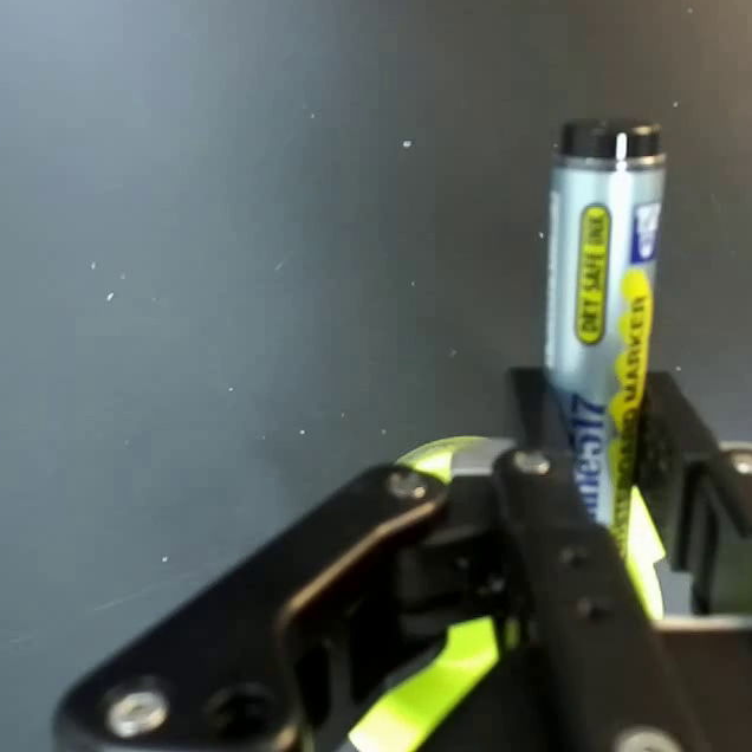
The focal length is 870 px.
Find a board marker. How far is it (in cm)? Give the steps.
Position in the image: (605, 302)
Endpoints: (544, 323), (651, 332)
Size in the image = sqrt((651 - 544)**2 + (332 - 323)**2) = 107 px
Real size ~ 2.0 cm
Distance from the camera = focal length * real size / size in the image = 870 * 2.0 / 107 = 16.3 cm
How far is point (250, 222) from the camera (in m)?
0.313
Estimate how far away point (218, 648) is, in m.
0.090
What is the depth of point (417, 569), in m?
0.117
